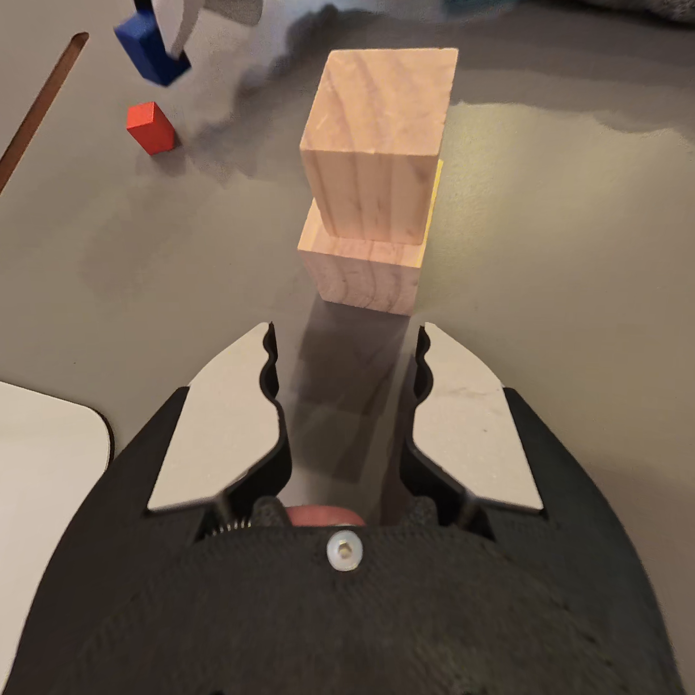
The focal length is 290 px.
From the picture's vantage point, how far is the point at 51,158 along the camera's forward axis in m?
0.23

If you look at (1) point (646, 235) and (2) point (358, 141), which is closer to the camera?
(2) point (358, 141)

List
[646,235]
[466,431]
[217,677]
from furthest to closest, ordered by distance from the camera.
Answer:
[646,235] → [466,431] → [217,677]

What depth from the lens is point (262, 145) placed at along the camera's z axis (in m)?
0.20

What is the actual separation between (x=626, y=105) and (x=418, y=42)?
14.1 cm

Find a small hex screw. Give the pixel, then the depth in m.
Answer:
(344,553), 0.052 m

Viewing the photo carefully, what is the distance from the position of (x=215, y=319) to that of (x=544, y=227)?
193 millimetres

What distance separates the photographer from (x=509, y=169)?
172 mm

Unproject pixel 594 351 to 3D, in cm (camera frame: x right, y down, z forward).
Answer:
(11.8, 0.2, 14.0)

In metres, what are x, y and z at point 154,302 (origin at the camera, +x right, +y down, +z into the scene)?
(-0.121, -0.028, 0.182)

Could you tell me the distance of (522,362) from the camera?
0.14 metres

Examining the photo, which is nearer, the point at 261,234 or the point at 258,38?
the point at 261,234

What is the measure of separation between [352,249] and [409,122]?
0.04 metres

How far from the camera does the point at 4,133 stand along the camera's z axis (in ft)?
0.81

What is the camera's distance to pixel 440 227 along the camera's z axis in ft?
0.55

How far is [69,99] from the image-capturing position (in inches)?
9.76

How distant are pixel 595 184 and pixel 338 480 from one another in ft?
0.69

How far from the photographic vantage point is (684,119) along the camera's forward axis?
0.541ft
